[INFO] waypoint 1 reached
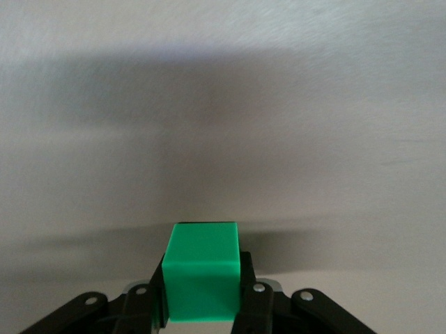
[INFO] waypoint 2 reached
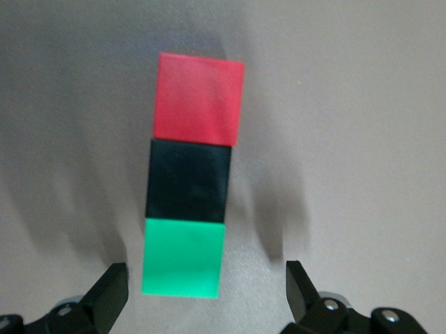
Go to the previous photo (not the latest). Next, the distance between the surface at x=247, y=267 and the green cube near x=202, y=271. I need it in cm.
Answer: ~3.3 centimetres
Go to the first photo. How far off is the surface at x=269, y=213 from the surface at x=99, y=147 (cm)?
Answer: ~9.4 centimetres
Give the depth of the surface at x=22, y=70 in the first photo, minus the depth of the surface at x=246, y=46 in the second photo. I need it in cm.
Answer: -2.3 centimetres
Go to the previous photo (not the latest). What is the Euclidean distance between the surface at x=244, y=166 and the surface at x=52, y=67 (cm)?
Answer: ~9.8 centimetres
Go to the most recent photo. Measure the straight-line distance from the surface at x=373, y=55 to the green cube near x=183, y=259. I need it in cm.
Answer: ~14.9 centimetres
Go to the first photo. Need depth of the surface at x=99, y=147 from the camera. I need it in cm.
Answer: ~13.4 centimetres
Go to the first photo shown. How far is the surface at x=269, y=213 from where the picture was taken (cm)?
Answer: ~14.4 centimetres
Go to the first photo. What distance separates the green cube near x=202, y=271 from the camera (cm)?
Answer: ~11.5 centimetres
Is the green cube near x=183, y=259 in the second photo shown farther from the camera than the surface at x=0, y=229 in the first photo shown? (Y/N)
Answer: N
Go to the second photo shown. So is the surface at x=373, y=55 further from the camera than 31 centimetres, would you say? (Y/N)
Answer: N
